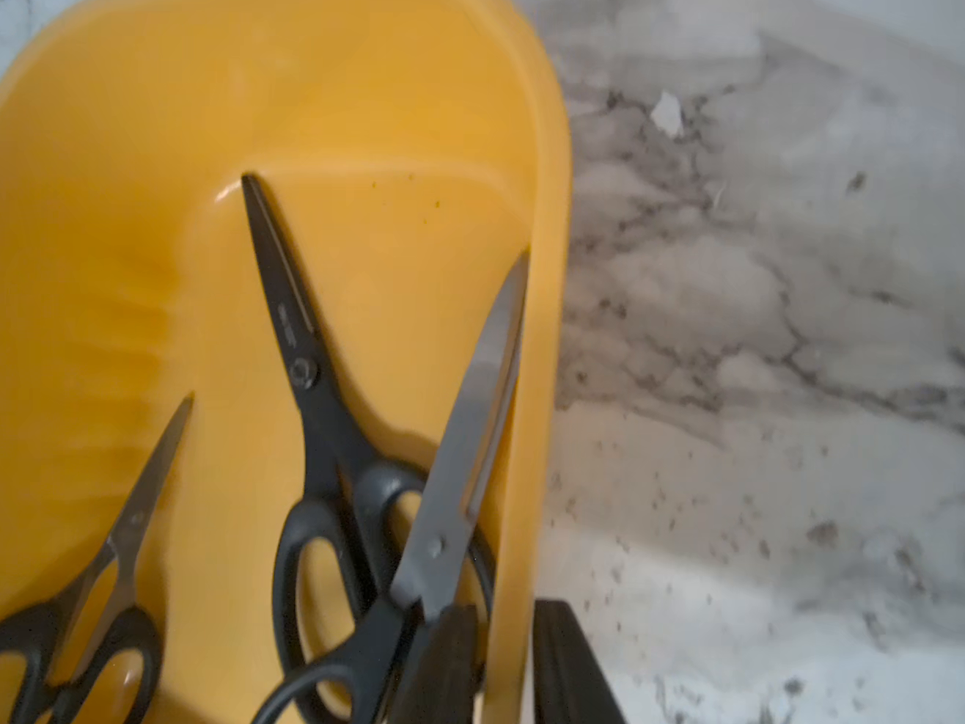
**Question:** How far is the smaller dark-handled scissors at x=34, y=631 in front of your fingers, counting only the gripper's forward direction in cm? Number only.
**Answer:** 2.7

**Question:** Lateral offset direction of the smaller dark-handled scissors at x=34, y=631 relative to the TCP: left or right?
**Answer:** left

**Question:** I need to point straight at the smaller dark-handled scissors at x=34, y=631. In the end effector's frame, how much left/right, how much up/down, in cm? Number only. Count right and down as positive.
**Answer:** [-12.7, 3.7]

